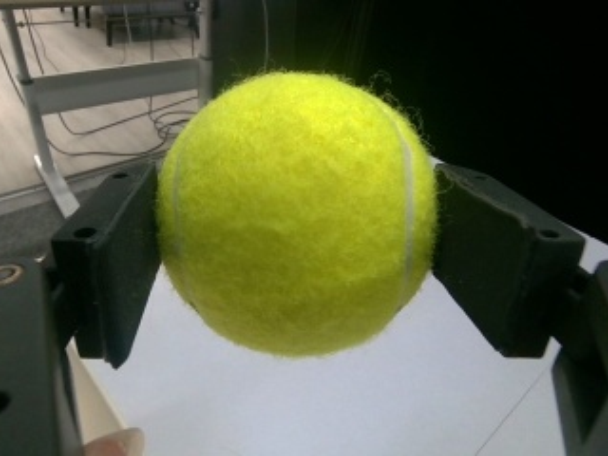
Point (348, 392) is at a depth of 0.32 meters.
From the viewpoint of this photo, point (278, 377) is 0.32 meters away.
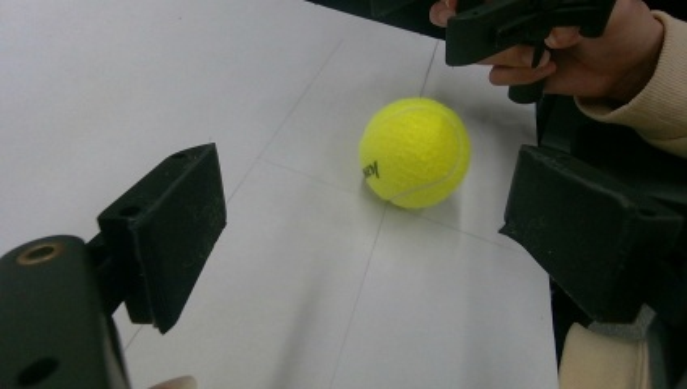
Point (156, 98) is at a depth of 0.26 meters.
From the viewpoint of this photo, point (399, 277) is 0.20 meters away.
